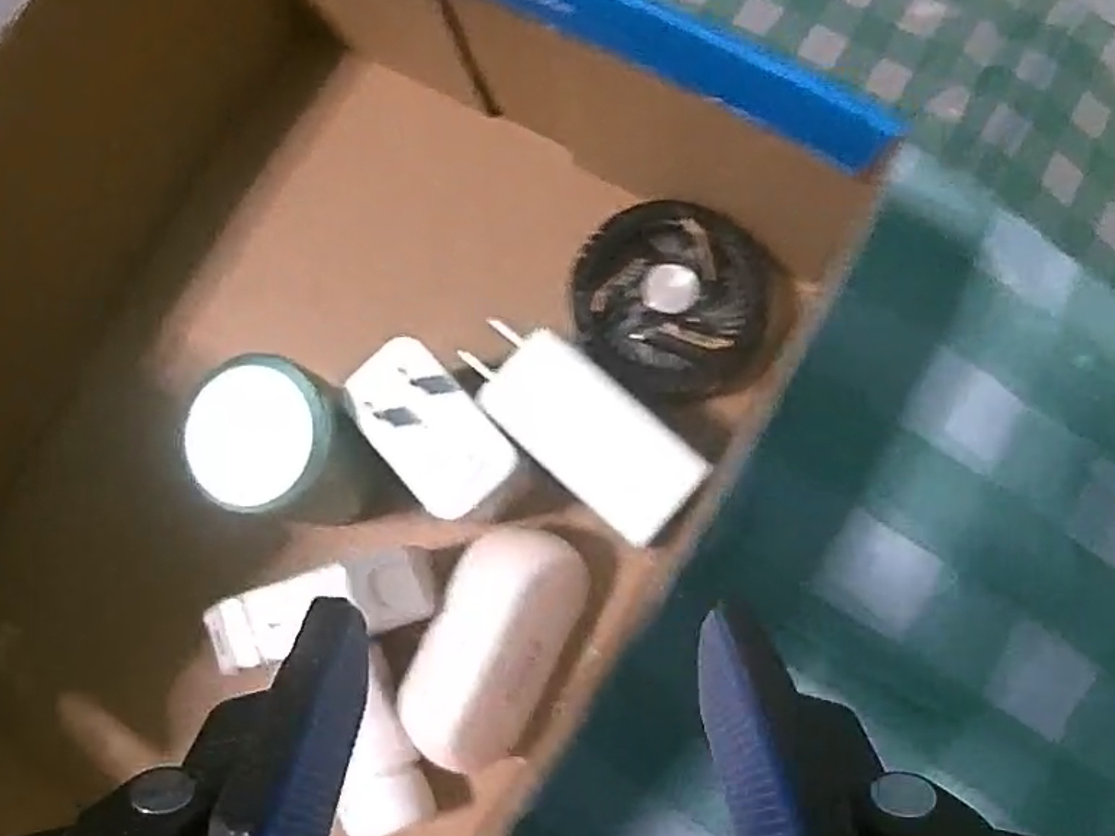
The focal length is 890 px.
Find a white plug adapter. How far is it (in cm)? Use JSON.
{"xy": [599, 438], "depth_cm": 22.8}
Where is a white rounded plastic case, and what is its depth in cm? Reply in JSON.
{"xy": [490, 648], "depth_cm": 23.6}
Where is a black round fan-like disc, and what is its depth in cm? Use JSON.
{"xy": [671, 298], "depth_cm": 25.3}
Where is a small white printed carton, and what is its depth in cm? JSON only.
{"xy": [263, 625], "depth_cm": 23.1}
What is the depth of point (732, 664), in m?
0.101
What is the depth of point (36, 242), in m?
0.264
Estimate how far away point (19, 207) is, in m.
0.248
